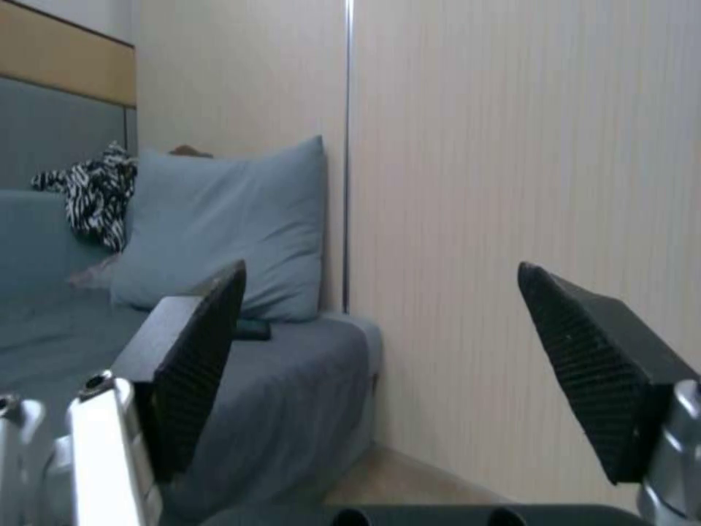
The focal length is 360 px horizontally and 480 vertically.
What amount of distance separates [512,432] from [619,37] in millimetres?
641

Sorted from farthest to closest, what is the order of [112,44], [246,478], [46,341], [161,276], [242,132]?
[112,44] > [242,132] > [161,276] > [46,341] > [246,478]

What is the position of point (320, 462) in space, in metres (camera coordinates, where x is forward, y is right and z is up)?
(0.753, -0.069, -0.319)

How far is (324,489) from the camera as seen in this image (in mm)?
827

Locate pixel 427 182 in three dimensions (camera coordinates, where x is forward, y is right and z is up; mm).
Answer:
(892, 187, 152)

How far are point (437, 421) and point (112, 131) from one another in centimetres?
163.3

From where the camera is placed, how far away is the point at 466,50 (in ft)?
2.678

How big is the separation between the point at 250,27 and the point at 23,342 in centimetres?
92.4

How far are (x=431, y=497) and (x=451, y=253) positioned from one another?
45.0cm

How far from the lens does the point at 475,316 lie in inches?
33.36

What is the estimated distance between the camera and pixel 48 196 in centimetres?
132.5

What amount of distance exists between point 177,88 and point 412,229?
1.126 meters

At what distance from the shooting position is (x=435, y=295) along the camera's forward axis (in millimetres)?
899

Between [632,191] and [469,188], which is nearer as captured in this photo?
[632,191]

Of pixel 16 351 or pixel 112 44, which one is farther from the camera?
pixel 112 44

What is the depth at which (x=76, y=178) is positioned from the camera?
1394 mm

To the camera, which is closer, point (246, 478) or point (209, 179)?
point (246, 478)

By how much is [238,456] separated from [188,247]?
1.902ft

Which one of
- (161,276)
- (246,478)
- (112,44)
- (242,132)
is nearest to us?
(246,478)

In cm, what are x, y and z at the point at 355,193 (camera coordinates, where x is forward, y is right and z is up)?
(101.5, 0.6, 15.0)

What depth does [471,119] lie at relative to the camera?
821 mm

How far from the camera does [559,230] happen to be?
737mm

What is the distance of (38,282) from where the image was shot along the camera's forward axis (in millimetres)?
1280
